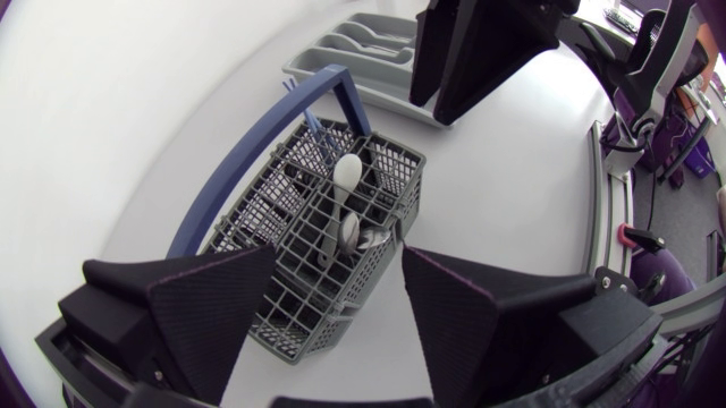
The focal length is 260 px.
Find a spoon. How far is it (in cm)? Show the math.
Position in the image: (348, 166)
Endpoints: (317, 260), (353, 154)
Size in the image = √((353 − 317)² + (260 − 154)²) = 112 px
Actual size ≈ 9.8 cm
Distance from the camera = focal length × actual size ÷ size in the image = 260 × 9.8 ÷ 112 = 22.8 cm
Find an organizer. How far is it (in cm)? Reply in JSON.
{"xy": [315, 295], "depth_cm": 19.5}
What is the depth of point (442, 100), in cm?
12.9
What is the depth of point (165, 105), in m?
0.513
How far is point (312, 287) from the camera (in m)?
0.191
